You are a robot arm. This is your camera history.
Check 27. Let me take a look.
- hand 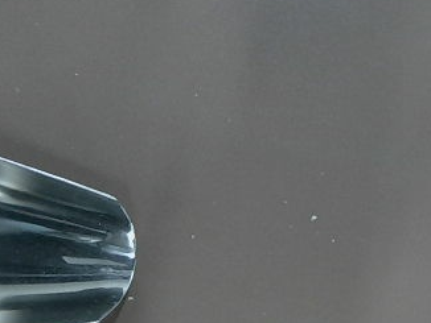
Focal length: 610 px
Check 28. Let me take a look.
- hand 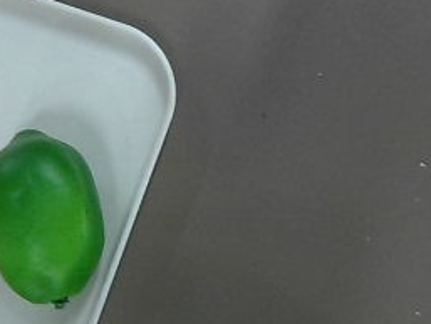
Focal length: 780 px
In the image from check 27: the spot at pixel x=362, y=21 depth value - 0.37m
